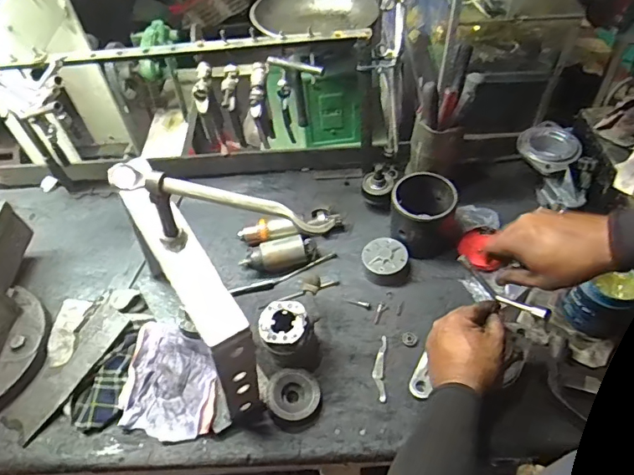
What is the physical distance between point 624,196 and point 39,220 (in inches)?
44.38

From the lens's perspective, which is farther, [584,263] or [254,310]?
[254,310]

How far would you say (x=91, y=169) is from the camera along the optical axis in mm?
1061

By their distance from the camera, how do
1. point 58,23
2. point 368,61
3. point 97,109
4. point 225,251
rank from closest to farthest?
point 368,61 → point 225,251 → point 58,23 → point 97,109

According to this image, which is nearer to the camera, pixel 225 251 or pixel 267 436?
pixel 267 436

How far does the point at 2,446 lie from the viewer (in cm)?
73.8

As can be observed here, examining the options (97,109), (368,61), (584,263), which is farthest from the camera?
(97,109)

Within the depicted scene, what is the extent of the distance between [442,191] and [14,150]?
3.695 feet

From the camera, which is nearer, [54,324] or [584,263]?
[584,263]

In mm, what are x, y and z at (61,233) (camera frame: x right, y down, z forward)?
(-522, -8, 1007)

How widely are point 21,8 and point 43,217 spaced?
0.429 metres

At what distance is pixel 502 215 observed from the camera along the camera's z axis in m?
0.945

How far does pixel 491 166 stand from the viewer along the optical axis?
1.022m

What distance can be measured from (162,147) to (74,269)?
1.645 feet

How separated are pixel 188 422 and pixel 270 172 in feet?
1.736

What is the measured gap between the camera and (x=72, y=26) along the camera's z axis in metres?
1.225

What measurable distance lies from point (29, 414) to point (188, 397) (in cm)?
25.2

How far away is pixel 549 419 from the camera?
2.333ft

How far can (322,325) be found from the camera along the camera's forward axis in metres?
0.826

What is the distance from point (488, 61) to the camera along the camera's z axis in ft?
3.097

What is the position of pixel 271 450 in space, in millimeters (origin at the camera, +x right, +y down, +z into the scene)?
(-66, 310, 716)

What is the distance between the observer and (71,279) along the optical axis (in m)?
0.932

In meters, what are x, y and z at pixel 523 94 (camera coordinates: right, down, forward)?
(0.415, -0.289, 0.994)
